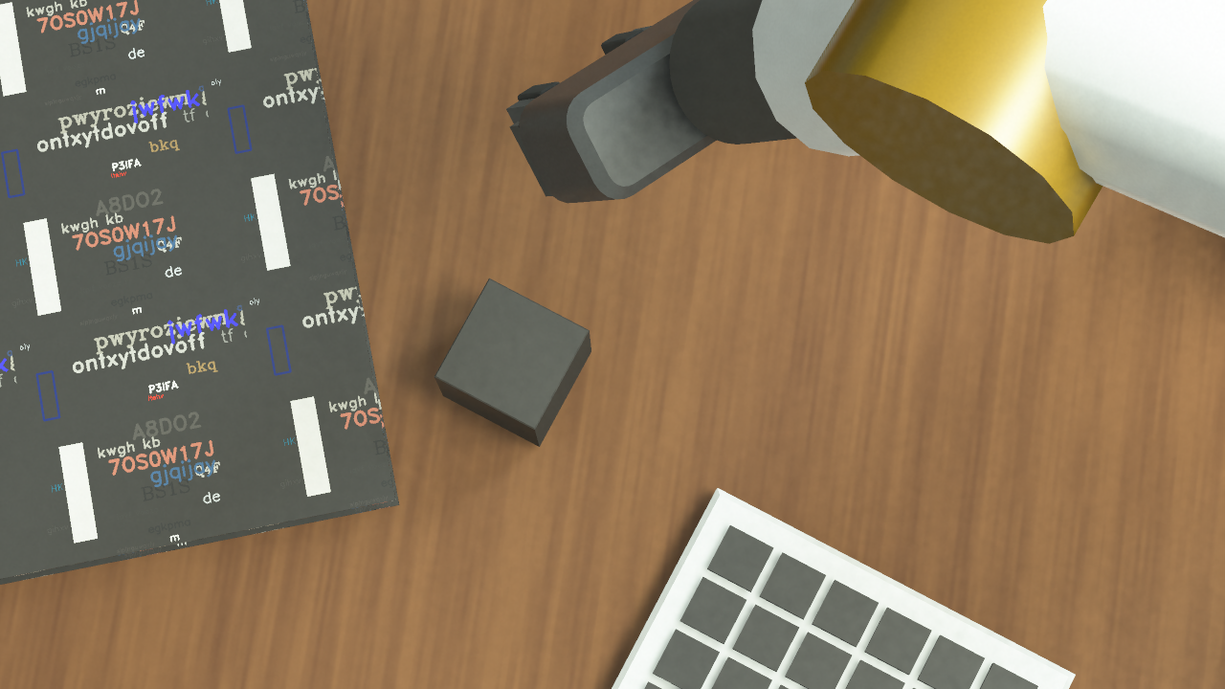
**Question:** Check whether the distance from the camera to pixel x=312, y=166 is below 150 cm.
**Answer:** Yes

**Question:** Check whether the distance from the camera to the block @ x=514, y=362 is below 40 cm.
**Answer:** No

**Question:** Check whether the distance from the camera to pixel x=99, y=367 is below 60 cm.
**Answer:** No

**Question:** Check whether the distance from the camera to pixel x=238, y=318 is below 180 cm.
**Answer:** Yes

